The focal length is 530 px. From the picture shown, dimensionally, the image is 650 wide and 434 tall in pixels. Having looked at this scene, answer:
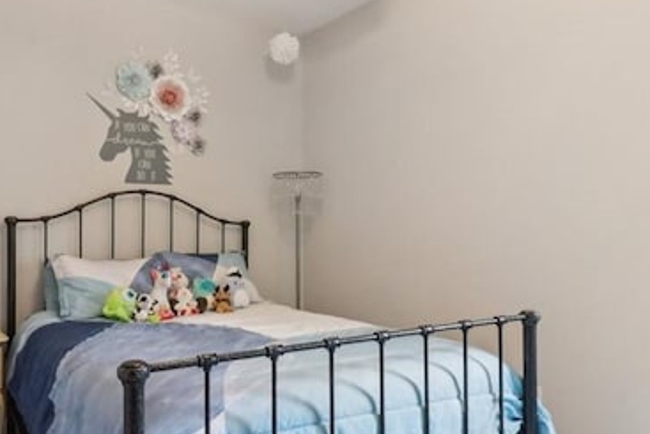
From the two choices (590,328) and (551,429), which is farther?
(590,328)

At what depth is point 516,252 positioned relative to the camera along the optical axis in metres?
2.80

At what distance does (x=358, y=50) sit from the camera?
3709 millimetres

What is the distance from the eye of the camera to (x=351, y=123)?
12.3ft

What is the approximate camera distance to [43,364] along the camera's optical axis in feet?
6.47

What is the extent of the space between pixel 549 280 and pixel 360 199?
134cm

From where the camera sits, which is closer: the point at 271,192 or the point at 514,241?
the point at 514,241

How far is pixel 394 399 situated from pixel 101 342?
1136 mm

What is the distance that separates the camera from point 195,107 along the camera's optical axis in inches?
140

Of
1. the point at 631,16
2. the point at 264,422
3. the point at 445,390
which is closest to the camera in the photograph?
the point at 264,422

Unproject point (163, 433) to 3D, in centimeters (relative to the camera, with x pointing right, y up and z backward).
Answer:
(-39, -52, -120)

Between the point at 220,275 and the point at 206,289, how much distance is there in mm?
203

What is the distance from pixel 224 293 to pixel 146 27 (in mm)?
1793

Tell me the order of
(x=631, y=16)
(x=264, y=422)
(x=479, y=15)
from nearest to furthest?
(x=264, y=422)
(x=631, y=16)
(x=479, y=15)

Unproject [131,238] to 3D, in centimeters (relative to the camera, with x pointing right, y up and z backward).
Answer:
(-123, -13, -321)

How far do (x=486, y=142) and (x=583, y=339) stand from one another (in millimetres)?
1074

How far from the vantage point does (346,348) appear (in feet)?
6.49

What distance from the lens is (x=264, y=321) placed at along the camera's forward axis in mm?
2594

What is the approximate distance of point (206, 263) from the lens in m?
3.17

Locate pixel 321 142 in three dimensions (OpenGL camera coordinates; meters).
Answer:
(-0.05, 0.54, -3.98)

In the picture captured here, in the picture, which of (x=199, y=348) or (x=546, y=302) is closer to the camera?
(x=199, y=348)

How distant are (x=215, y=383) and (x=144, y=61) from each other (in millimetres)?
2539

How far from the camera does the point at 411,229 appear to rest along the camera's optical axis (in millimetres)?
3302
